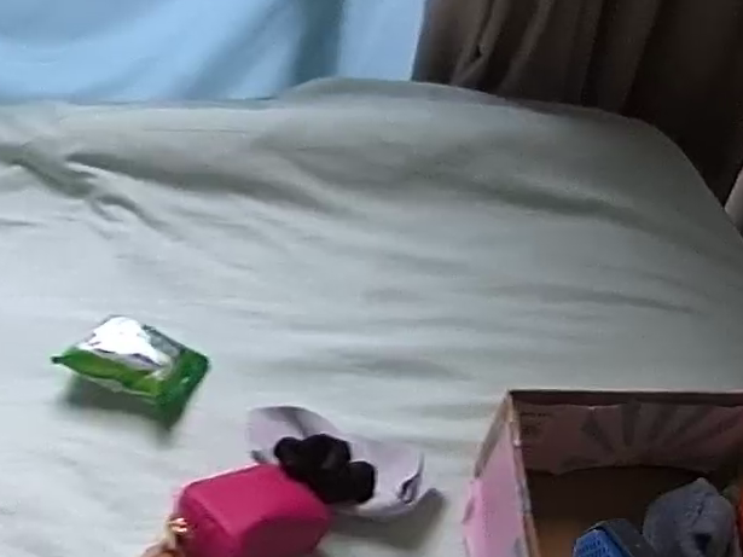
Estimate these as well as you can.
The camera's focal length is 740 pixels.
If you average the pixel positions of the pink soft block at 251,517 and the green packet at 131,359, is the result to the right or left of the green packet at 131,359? right
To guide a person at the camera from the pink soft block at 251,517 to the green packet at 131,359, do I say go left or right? left
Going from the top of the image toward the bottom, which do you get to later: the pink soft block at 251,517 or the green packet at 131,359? the pink soft block
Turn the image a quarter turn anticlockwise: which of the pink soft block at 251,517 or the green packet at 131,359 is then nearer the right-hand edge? the pink soft block
